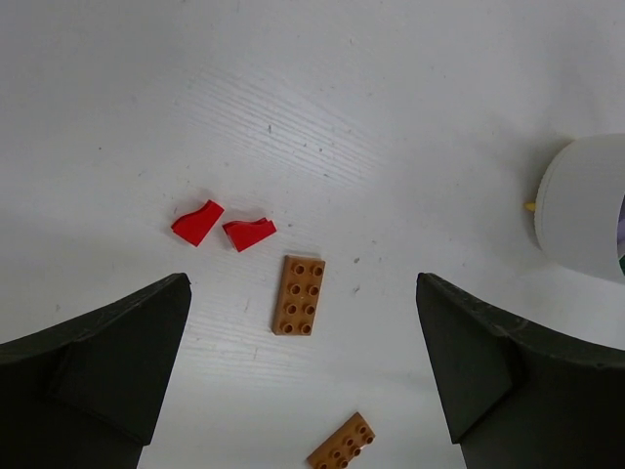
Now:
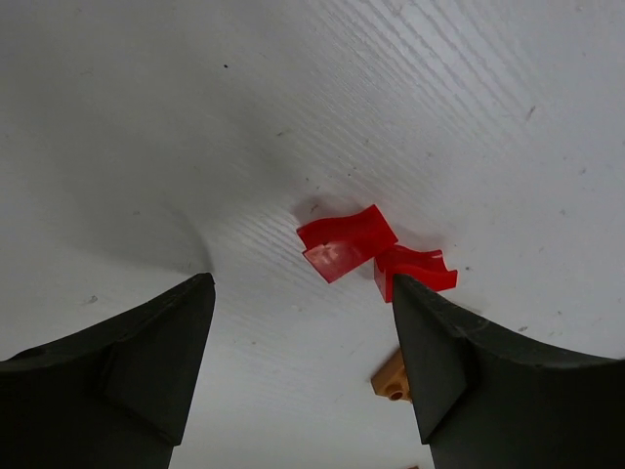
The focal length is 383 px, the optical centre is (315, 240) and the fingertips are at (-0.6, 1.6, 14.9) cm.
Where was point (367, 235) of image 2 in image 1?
[212, 218]
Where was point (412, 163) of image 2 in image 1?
[220, 171]
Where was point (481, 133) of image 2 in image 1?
[248, 145]
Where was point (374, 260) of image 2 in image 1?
[223, 230]
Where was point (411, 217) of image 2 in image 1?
[235, 201]
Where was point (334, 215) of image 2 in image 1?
[188, 212]
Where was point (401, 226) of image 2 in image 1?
[232, 208]
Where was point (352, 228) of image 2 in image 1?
[199, 213]
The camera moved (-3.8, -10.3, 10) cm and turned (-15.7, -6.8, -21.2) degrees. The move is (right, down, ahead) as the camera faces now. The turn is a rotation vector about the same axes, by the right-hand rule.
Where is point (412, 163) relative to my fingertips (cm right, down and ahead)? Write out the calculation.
Match in image 1: (220, 171)
Lens distortion: small
Without the rotation = (220, 171) rotated by (15.7, 6.8, 21.2) degrees = (313, 34)
Disparity in y = 34 - 163 = -129 px
Pixels from centre = 34 - 240 = -206 px
Depth = (focal length * move down - pixels from centre * move ahead) / disparity = (383 * (-10.3) - (-206) * 10) / (-129) = (-3944.9 - (-2060)) / (-129) = -1884.9 / (-129) = 14.6 cm
Right of the camera = (x - centre x) * depth / focal length = (412 - 315) * 14.6 / 383 = 3.7 cm
Down from the camera = (y - centre y) * depth / focal length = (163 - 240) * 14.6 / 383 = -2.9 cm
From the fingertips = (right, down, depth) - fingertips = (3.7, -2.9, 14.6) - (-0.6, 1.6, 14.9) = (4.3, -4.5, -0.3) cm
Is that point where the fingertips would close? no
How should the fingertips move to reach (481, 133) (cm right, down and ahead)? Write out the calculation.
Match in image 1: (248, 145)
Lens distortion: small
Without the rotation = (248, 145) rotated by (15.7, 6.8, 21.2) degrees = (352, 14)
Disparity in x = 352 - 481 = -129 px
Pixels from centre = 352 - 315 = 37 px
Depth = (focal length * move right - pixels from centre * move ahead) / disparity = (383 * (-3.8) - 37 * 10) / (-129) = (-1455.4 - 370) / (-129) = -1825.4 / (-129) = 14.2 cm
Right of the camera = (x - centre x) * depth / focal length = (481 - 315) * 14.2 / 383 = 6.2 cm
Down from the camera = (y - centre y) * depth / focal length = (133 - 240) * 14.2 / 383 = -4.0 cm
From the fingertips = (right, down, depth) - fingertips = (6.2, -4.0, 14.2) - (-0.6, 1.6, 14.9) = (6.8, -5.6, -0.7) cm
Is that point where the fingertips would close? no
